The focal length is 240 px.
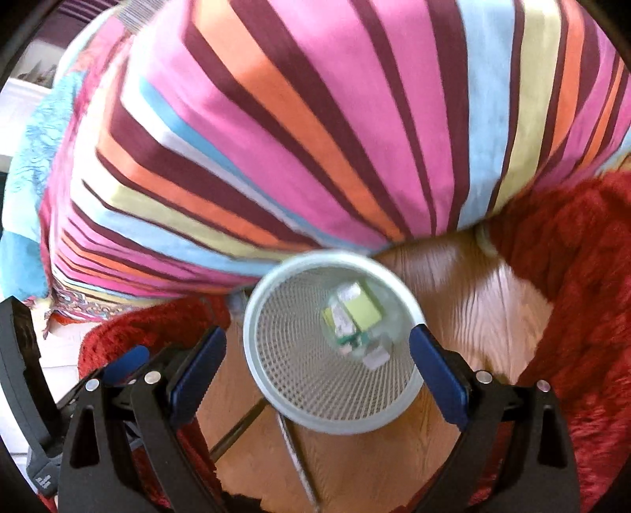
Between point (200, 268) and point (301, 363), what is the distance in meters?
0.247

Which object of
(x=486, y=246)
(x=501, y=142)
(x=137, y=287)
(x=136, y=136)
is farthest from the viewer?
(x=486, y=246)

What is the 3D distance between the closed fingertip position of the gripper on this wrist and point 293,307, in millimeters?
280

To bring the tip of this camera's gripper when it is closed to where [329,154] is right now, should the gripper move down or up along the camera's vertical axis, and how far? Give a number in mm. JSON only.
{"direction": "up", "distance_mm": 95}

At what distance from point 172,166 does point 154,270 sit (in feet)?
0.585

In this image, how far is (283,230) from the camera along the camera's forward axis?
7.92 inches

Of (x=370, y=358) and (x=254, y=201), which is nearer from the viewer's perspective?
(x=254, y=201)

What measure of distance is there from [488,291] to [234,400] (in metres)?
0.745

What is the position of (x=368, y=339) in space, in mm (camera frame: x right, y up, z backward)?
(97, -155, -453)

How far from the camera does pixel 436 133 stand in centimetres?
11.0

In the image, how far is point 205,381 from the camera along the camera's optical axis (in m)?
0.080

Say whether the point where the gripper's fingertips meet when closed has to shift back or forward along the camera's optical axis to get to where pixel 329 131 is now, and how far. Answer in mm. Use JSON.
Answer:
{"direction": "back", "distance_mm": 22}

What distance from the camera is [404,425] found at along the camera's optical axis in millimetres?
438

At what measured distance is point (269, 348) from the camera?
361 millimetres

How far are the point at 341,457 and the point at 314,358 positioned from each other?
0.352 metres

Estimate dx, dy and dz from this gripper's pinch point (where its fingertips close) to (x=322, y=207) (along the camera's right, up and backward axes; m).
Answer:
(0.001, 0.075, -0.045)

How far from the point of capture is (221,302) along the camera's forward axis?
47.4 cm

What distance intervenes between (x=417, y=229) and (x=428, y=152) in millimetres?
140

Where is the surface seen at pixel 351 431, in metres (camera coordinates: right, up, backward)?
(0.043, -0.225, -0.259)

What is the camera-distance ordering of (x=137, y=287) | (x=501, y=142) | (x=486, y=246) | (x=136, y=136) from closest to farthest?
1. (x=136, y=136)
2. (x=501, y=142)
3. (x=137, y=287)
4. (x=486, y=246)

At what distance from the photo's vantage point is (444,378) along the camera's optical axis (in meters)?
0.073

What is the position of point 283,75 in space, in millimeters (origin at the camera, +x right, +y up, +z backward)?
(-14, 73, -75)

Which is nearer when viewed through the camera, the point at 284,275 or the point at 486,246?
the point at 284,275

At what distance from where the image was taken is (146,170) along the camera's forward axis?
0.349ft

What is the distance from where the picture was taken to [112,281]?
0.247m

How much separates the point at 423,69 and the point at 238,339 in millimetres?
688

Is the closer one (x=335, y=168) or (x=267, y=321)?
(x=335, y=168)
